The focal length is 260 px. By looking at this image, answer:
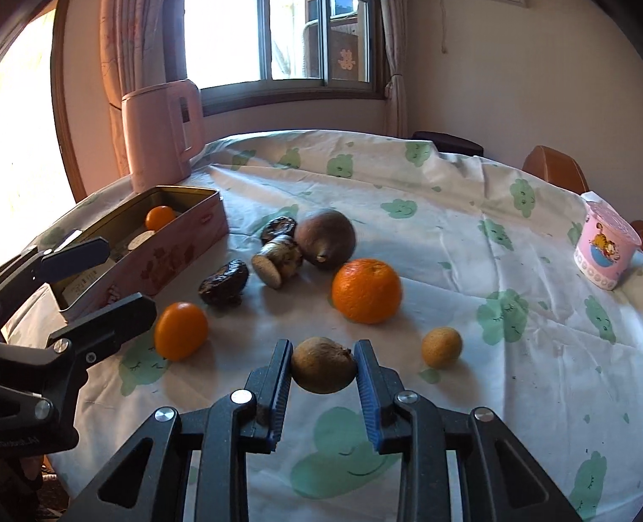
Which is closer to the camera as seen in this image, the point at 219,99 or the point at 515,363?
the point at 515,363

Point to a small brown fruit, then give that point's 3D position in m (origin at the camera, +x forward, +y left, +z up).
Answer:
(324,365), at (0.098, -0.001, -0.042)

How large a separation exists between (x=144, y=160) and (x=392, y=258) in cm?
48.1

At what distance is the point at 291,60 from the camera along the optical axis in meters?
1.329

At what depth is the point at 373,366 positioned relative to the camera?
0.309 ft

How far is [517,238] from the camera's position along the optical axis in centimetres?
25.8

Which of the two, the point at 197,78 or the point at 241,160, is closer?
the point at 241,160

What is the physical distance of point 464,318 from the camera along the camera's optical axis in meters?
0.166

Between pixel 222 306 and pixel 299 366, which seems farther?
pixel 222 306

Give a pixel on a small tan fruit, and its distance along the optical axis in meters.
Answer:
(442, 347), 0.130 meters

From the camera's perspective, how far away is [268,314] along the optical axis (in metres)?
0.179

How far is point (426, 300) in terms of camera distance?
0.184 metres

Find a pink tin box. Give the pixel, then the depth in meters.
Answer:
(179, 255), 0.216 meters

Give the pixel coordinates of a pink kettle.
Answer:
[162, 153]

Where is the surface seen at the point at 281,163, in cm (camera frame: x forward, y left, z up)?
(42.7, 6.9, 17.0)

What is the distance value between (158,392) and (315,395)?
100 mm

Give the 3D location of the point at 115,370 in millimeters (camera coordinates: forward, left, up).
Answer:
(130, 149, -75)

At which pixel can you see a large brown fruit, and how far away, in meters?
(326, 238), 0.189 meters

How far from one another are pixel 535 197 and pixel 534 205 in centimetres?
1.5

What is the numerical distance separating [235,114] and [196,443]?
144.6 cm

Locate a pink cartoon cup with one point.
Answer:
(604, 251)

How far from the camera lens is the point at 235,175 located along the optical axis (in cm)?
40.2

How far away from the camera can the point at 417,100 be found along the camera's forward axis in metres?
2.015
